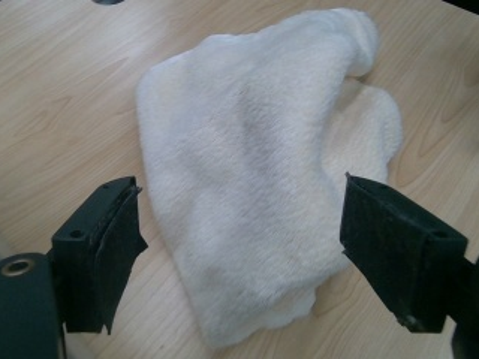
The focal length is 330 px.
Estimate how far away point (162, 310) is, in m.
0.213
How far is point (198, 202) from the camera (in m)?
0.209
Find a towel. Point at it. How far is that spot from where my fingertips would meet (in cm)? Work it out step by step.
Where the fingertips would meet: at (234, 201), depth ≈ 11.4 cm
Towel: at (264, 171), depth ≈ 18.5 cm
Forward = object depth - fingertip depth = 18.5 - 11.4 = 7.1 cm
Right of the fingertips ≈ 2.3 cm
Down from the fingertips ≈ -1.2 cm
Straight-line distance = sqrt(forward^2 + right^2 + down^2) = sqrt(7.1^2 + 2.3^2 + (-1.2)^2) = 7.6 cm
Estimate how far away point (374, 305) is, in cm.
21.3
